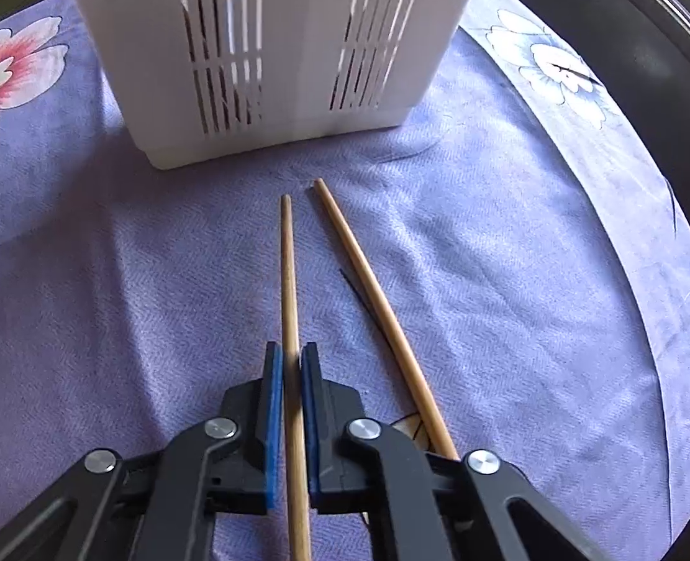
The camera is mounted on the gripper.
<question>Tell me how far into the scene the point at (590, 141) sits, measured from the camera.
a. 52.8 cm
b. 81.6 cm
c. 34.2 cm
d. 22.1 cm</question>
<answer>d</answer>
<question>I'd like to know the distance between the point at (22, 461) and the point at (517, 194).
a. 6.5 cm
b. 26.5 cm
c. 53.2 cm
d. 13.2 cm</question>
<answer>b</answer>
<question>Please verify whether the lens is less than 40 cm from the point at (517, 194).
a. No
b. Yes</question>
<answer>b</answer>
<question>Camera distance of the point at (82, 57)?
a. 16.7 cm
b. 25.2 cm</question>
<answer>a</answer>
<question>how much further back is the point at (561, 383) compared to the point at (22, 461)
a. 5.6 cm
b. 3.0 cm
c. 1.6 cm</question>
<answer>a</answer>
